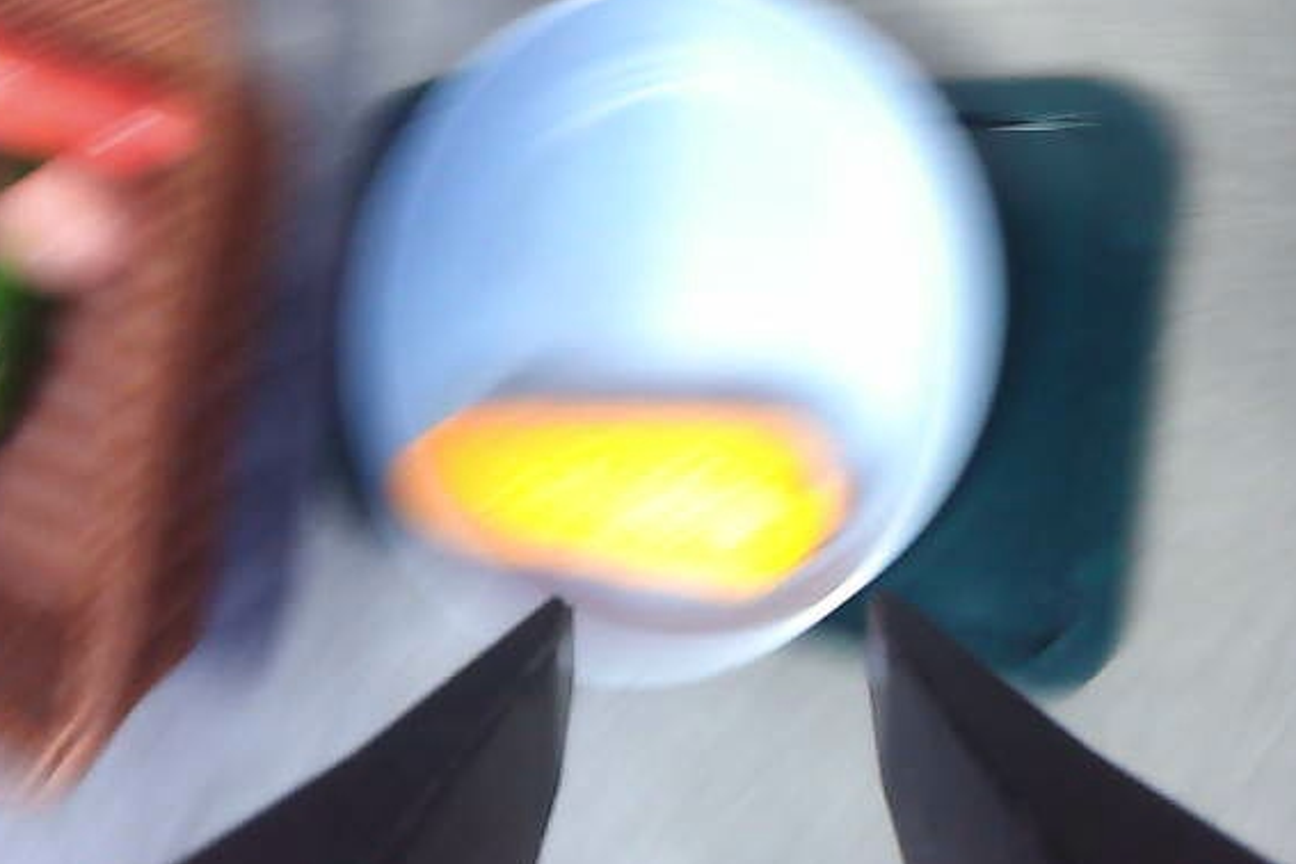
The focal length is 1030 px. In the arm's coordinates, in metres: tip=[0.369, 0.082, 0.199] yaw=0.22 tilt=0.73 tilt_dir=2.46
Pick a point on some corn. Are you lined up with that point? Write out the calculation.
Corn: at (620, 494)
Where the gripper would land if it went straight down: (1026, 599)
Gap right in the image ≈ -0.093 m
Gap up in the image ≈ 0.025 m
Image right, in the arm's axes = (cos(yaw), sin(yaw)) = (cos(0.22), sin(0.22)) = (0.976, 0.218)
Image up, in the arm's axes = (-sin(yaw), cos(yaw)) = (-0.218, 0.976)
Move = gap right * image right + gap up * image up = -0.093 * (0.976, 0.218) + 0.025 * (-0.218, 0.976) = (-0.096, 0.004) m
Goal = tip + move = (0.369, 0.082) + (-0.096, 0.004) = (0.273, 0.086) m
Distance to move = sqrt((-0.096)^2 + 0.004^2) = 0.096 m
Lined up (within 0.02 m)? 0.096 >= 0.02, so no
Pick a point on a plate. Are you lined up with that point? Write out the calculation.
Plate: at (680, 179)
Where the gripper would land if it went straight down: (1026, 599)
Gap right in the image ≈ -0.094 m
Gap up in the image ≈ 0.124 m
Image right, in the arm's axes = (cos(yaw), sin(yaw)) = (cos(0.22), sin(0.22)) = (0.976, 0.218)
Image up, in the arm's axes = (-sin(yaw), cos(yaw)) = (-0.218, 0.976)
Move = gap right * image right + gap up * image up = -0.094 * (0.976, 0.218) + 0.124 * (-0.218, 0.976) = (-0.119, 0.101) m
Goal = tip + move = (0.369, 0.082) + (-0.119, 0.101) = (0.250, 0.183) m
Distance to move = sqrt((-0.119)^2 + 0.101^2) = 0.156 m
Lined up (within 0.02 m)? 0.156 >= 0.02, so no
